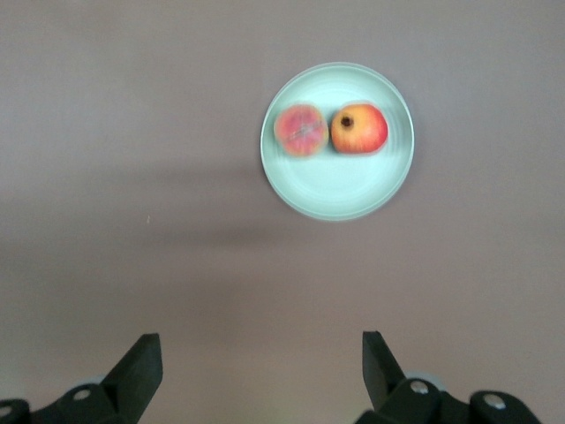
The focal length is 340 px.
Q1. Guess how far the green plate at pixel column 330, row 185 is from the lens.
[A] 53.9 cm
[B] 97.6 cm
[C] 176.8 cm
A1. A

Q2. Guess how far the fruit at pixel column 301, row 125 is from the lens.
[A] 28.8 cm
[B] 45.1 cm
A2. B

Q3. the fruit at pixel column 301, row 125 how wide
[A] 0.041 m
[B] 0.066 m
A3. B

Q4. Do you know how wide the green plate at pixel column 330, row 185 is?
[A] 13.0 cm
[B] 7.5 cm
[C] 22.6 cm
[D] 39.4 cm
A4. C

